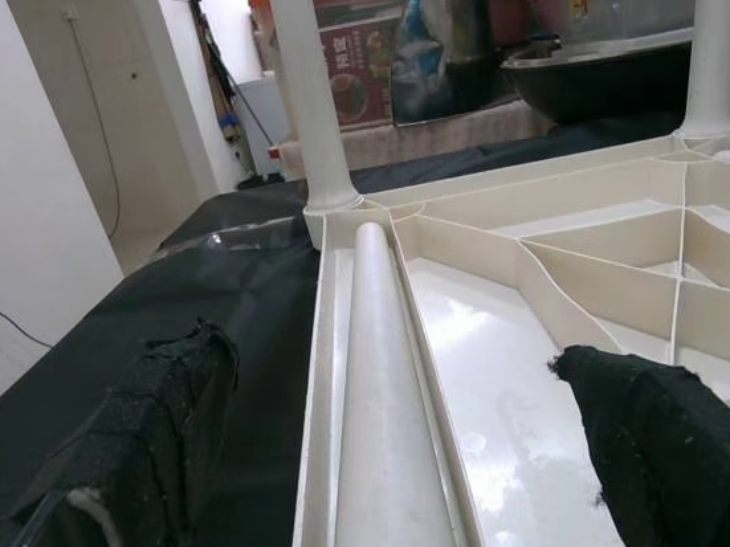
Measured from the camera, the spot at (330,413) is 22.5 cm away.
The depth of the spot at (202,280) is 44.9 cm.
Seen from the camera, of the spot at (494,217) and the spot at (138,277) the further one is the spot at (138,277).
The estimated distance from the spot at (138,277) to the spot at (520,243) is 34.3 cm.
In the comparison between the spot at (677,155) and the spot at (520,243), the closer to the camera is the spot at (520,243).
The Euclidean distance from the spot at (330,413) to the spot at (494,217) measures 24.7 cm.
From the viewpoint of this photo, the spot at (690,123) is 45.0 cm away.
